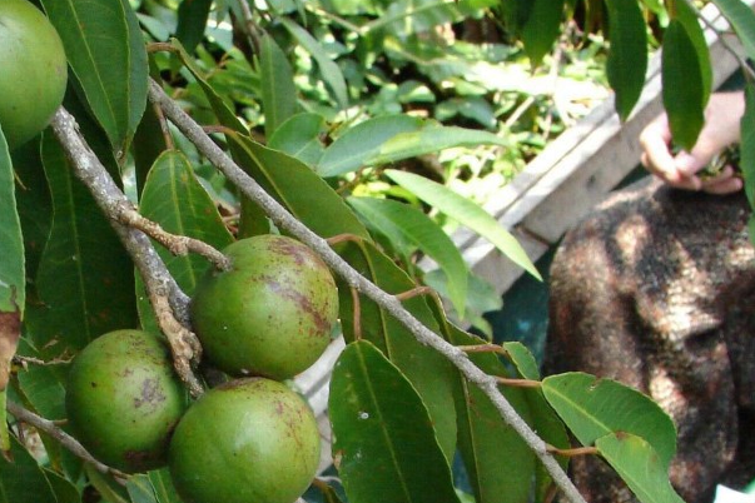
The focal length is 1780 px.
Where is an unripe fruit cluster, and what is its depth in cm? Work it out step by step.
Position in the image: (232, 417)
Endpoints: (148, 468), (324, 267)
Size in pixels = √((324 − 148)² + (468 − 267)²) = 267 px
Real size ≈ 6.7 cm
Depth = focal length × real size ÷ size in pixels = 1780 × 6.7 ÷ 267 = 44.7 cm
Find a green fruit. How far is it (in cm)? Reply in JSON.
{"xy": [10, 56], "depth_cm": 43.6}
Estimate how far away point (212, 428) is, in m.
0.435
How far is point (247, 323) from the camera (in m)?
0.441
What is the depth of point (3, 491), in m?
0.552
